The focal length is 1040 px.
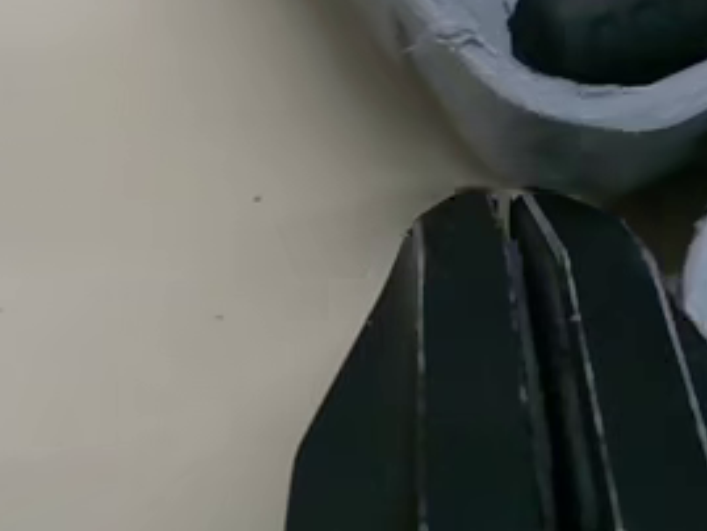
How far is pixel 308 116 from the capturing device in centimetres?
12.5

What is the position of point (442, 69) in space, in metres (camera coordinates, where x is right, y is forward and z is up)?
(0.009, 0.104, 0.020)

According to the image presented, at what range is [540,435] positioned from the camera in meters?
0.061

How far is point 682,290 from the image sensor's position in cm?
8.7

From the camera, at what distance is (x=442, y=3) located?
0.339ft

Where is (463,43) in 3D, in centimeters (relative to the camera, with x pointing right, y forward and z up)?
(1.1, 10.1, 2.2)

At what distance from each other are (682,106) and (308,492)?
5.9cm

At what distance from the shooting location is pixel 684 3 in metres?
0.107

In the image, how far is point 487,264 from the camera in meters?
0.074

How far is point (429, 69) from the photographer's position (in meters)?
0.108

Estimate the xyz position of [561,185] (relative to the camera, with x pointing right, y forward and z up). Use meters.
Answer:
(0.021, 0.103, 0.008)

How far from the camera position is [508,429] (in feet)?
0.199

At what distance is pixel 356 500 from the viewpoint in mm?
59
